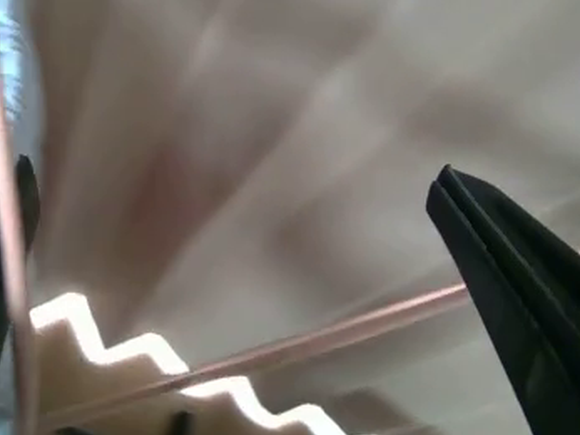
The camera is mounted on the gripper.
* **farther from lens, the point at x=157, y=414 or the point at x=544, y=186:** point at x=157, y=414
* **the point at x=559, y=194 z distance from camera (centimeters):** 49.9
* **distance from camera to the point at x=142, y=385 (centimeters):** 95.8
